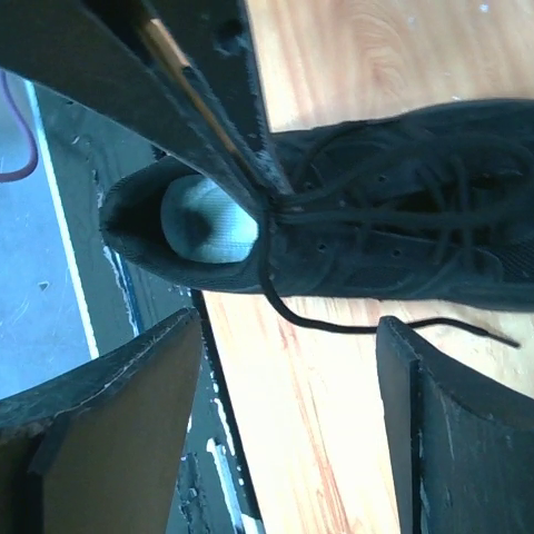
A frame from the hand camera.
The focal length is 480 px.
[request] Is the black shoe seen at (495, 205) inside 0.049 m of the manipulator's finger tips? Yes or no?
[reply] no
